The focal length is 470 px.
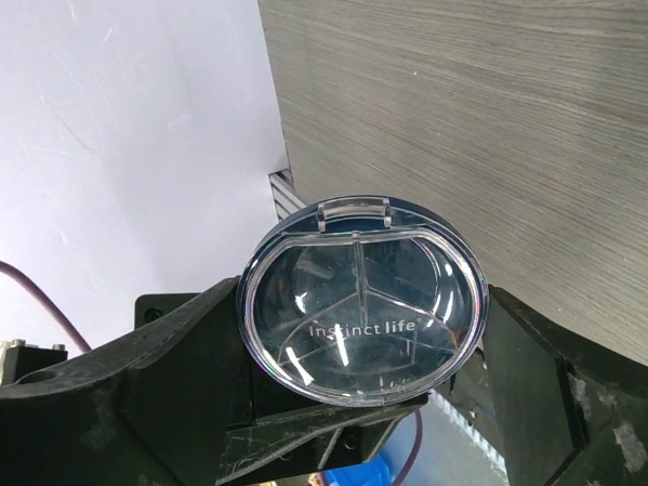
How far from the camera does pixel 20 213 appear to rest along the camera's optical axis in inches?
22.64

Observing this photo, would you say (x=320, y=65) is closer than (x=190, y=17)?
Yes

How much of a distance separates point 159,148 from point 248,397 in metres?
0.489

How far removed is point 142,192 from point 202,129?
0.113 metres

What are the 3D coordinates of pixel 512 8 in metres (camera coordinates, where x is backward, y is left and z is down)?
(-0.231, -0.097, -0.121)

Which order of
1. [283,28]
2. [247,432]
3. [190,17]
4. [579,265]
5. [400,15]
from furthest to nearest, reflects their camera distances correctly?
[190,17] → [283,28] → [400,15] → [579,265] → [247,432]

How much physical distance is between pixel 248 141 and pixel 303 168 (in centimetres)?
12.6

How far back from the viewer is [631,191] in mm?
211

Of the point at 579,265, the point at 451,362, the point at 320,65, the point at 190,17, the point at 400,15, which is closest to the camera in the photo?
the point at 451,362

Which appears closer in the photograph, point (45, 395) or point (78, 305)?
point (45, 395)

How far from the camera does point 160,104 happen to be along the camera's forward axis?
0.591 meters

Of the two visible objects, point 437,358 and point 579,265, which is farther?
point 579,265

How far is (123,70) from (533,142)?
47.7 cm

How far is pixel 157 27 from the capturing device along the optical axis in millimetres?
547

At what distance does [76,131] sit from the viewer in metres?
0.561

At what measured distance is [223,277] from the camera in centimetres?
76.4

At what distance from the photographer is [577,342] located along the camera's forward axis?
9.0cm

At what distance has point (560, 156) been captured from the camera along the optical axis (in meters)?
0.239

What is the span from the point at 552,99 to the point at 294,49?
30.9 centimetres

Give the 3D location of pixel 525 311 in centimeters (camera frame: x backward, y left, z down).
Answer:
(-11.2, -5.0, 1.7)

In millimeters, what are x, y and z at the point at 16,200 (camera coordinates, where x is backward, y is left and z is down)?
(-567, 348, -48)

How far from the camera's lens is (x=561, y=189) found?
9.75 inches

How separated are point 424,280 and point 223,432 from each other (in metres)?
0.068
